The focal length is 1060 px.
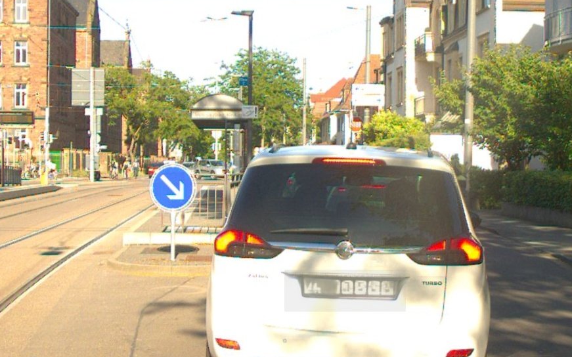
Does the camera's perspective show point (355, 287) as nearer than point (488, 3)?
Yes

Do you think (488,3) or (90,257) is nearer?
(90,257)

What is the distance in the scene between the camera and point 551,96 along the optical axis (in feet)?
95.6

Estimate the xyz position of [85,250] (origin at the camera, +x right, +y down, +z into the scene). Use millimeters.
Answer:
(-3534, 1199, 18690)

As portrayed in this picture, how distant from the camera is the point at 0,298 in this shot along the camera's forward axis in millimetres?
11979

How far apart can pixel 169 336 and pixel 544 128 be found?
71.2 feet

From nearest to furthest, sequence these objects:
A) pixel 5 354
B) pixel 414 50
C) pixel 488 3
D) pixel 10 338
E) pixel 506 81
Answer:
pixel 5 354
pixel 10 338
pixel 506 81
pixel 488 3
pixel 414 50

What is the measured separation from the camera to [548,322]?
10777 millimetres

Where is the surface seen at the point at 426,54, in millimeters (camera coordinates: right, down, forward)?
(8481, -7127, 63774)

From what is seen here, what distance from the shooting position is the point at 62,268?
15.4m

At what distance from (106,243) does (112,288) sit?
7.19m

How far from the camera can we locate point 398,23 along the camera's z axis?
2769 inches

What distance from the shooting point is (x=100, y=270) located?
14.9 metres

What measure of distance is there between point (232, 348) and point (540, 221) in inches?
855

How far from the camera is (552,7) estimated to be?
40275 millimetres

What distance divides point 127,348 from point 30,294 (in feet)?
13.2

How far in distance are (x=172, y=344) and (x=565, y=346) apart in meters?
3.50

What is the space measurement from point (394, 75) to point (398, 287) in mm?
66092

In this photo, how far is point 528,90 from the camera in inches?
1201

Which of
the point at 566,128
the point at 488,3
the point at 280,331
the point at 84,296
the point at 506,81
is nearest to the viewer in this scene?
the point at 280,331

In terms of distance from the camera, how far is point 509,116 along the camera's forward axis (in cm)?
3438

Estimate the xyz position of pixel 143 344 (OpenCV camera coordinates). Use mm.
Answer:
(-1217, 1350, 9090)

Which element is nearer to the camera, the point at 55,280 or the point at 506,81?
the point at 55,280
